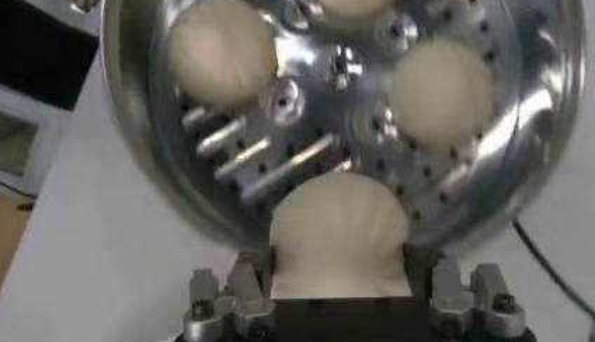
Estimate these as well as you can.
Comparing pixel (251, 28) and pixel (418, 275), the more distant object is pixel (251, 28).
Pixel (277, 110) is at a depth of 344 mm.
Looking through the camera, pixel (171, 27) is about 319 mm away.
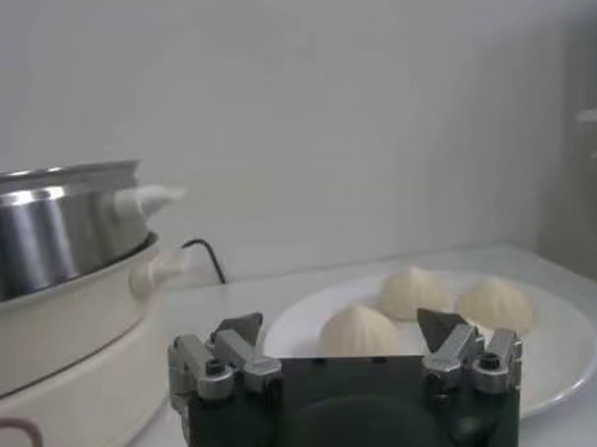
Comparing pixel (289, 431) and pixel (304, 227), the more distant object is pixel (304, 227).
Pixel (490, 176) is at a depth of 722 mm.
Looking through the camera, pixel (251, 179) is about 708 mm away.
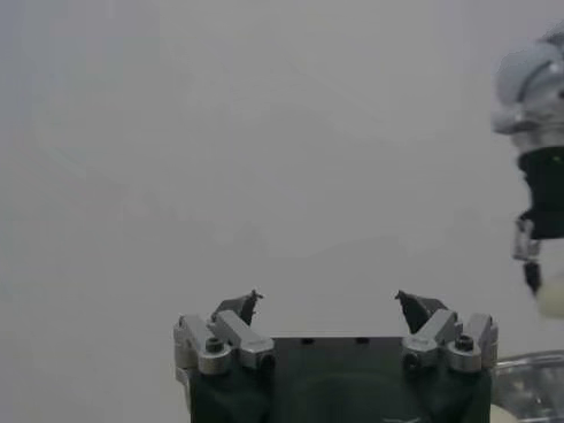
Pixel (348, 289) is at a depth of 685 mm.
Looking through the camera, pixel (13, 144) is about 675 mm away.
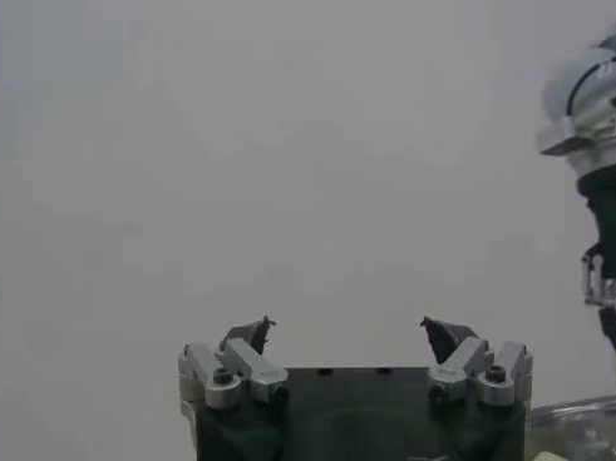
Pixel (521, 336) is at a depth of 669 mm.
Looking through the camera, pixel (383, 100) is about 720 mm away.
